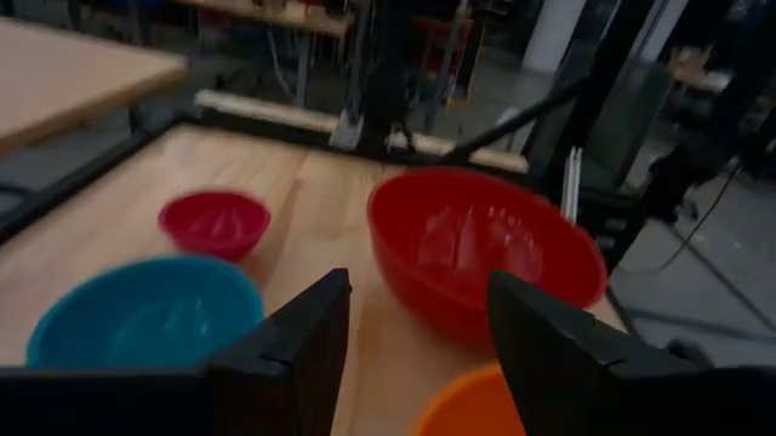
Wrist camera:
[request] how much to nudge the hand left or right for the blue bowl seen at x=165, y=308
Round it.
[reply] left by 22 centimetres
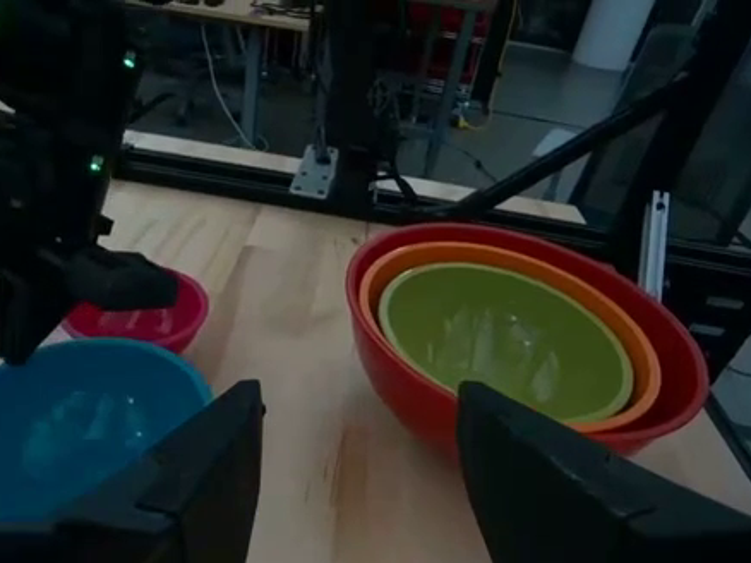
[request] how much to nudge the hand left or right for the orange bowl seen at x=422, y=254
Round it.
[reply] right by 8 centimetres
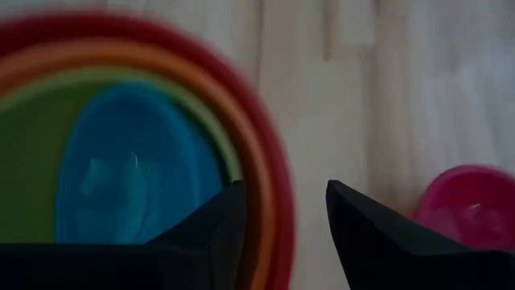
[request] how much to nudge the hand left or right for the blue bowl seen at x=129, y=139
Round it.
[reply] left by 10 centimetres
